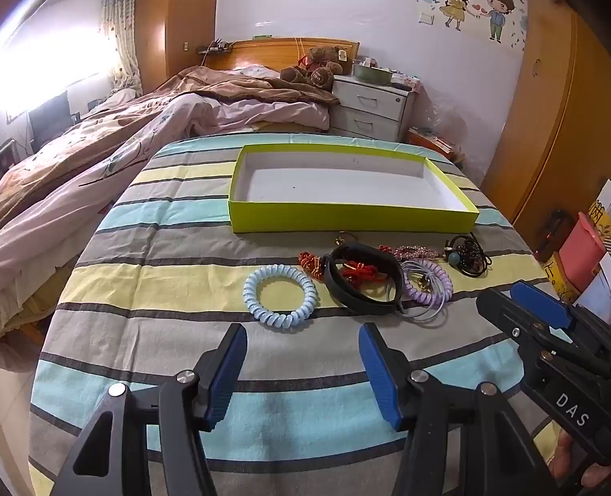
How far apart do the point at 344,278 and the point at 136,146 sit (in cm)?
60.6

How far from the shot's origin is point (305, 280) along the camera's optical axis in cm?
18.6

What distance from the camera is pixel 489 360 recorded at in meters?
0.143

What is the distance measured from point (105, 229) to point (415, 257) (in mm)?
333

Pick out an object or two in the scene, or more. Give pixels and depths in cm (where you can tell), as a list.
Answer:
- pale blue spiral hair tie (281, 294)
- lime-green box (348, 220): 23.0 cm
- dark bead bracelet (468, 254)
- black band (362, 276)
- purple spiral tie (426, 284)
- table (187, 345): 14.3 cm

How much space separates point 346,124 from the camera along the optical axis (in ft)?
3.990

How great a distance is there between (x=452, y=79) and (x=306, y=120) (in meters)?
1.027

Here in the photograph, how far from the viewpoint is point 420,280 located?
20.1cm

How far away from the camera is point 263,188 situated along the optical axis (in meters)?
0.284

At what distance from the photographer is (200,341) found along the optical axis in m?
0.147

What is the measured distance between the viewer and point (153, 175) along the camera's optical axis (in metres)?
0.306

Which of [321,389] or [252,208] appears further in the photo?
[252,208]

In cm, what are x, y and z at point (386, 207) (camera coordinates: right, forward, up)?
(7.6, 22.2, 3.9)

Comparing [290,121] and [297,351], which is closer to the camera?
[297,351]

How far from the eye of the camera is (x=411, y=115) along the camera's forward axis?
4.389ft

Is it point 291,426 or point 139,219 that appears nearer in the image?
point 291,426

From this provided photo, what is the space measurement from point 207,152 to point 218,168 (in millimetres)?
71

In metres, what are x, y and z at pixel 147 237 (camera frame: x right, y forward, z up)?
(-0.157, 0.209, 0.013)
